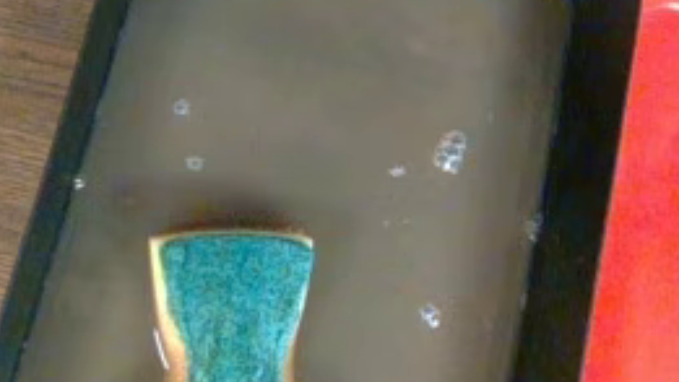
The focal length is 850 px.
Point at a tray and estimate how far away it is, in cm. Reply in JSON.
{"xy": [368, 29], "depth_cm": 32.9}
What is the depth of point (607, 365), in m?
0.319
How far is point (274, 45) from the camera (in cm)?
32.2
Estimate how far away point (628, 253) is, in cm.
32.9
